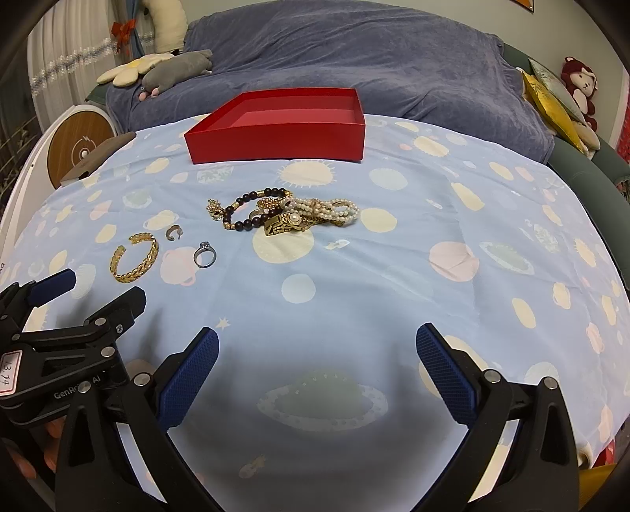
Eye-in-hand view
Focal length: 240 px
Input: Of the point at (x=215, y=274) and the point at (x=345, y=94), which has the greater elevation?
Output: The point at (x=345, y=94) is higher.
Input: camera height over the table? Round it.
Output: The camera is at 15 cm.
